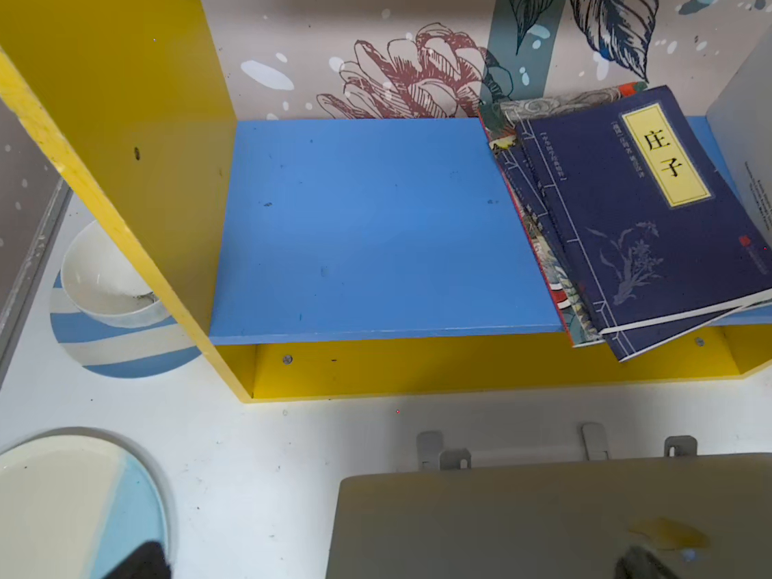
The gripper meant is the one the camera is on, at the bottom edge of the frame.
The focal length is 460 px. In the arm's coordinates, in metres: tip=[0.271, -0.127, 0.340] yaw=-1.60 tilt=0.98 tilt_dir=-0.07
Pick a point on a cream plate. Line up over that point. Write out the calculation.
Cream plate: at (47, 516)
Where the gripper would land: (374, 576)
Error right in the image ≈ -0.277 m
Error up in the image ≈ 0.042 m
Image right, in the arm's axes = (cos(yaw), sin(yaw)) = (cos(-1.60), sin(-1.60)) = (-0.029, -1.000)
Image up, in the arm's axes = (-sin(yaw), cos(yaw)) = (1.000, -0.029)
Move = error right × image right + error up × image up = -0.277 × (-0.029, -1.000) + 0.042 × (1.000, -0.029) = (0.050, 0.276) m
Target = tip + move = (0.271, -0.127) + (0.050, 0.276) = (0.321, 0.149) m
Length of the move = √(0.050² + 0.276²) = 0.280 m
Lined up already (within 0.02 m)? 0.280 ≥ 0.02, so no
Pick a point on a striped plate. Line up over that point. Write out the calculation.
Striped plate: at (139, 351)
Where the gripper would land: (374, 576)
Error right in the image ≈ -0.238 m
Error up in the image ≈ 0.184 m
Image right, in the arm's axes = (cos(yaw), sin(yaw)) = (cos(-1.60), sin(-1.60)) = (-0.029, -1.000)
Image up, in the arm's axes = (-sin(yaw), cos(yaw)) = (1.000, -0.029)
Move = error right × image right + error up × image up = -0.238 × (-0.029, -1.000) + 0.184 × (1.000, -0.029) = (0.191, 0.233) m
Target = tip + move = (0.271, -0.127) + (0.191, 0.233) = (0.462, 0.106) m
Length of the move = √(0.191² + 0.233²) = 0.301 m
Lined up already (within 0.02 m)? 0.301 ≥ 0.02, so no
